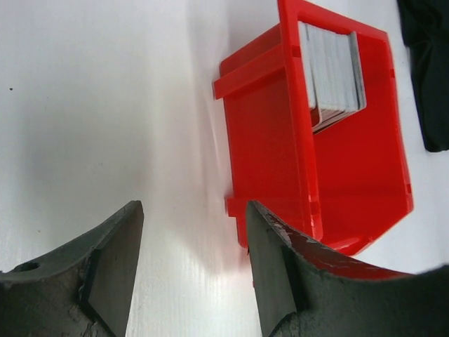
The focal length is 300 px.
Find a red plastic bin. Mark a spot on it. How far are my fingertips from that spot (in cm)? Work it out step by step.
Where the fingertips would meet: pixel (193, 207), depth ~ 14.9 cm
Red plastic bin: pixel (327, 177), depth ~ 26.7 cm
Forward = object depth - fingertip depth = 26.7 - 14.9 = 11.8 cm
Right of the fingertips ~ 11.7 cm
Down from the fingertips ~ -1.2 cm
Total distance = sqrt(forward**2 + right**2 + down**2) = sqrt(11.8**2 + 11.7**2 + (-1.2)**2) = 16.7 cm
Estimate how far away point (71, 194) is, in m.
0.175
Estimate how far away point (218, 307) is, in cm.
21.8
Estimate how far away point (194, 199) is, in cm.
21.7
